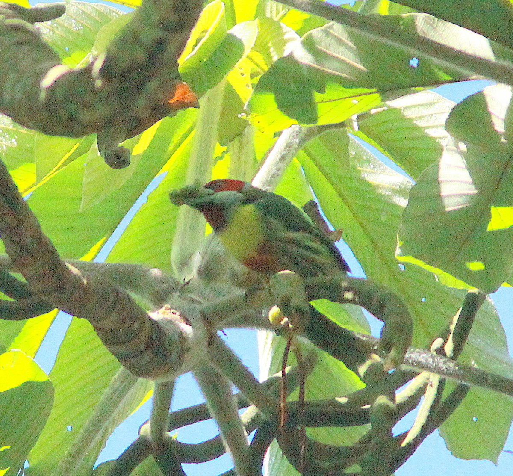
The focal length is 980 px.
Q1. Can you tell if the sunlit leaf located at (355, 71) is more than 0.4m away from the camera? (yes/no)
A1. Yes.

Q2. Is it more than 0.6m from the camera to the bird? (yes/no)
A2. Yes.

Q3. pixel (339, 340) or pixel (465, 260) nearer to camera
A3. Pixel (339, 340).

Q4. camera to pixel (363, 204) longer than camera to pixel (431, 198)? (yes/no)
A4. Yes.

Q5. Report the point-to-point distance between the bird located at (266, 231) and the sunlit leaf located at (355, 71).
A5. 0.134m.

